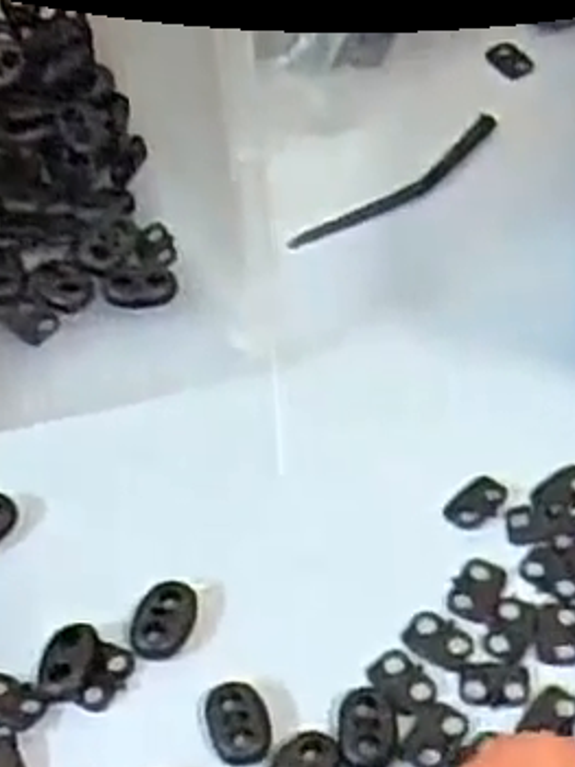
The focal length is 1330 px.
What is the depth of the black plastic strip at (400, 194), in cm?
44.1
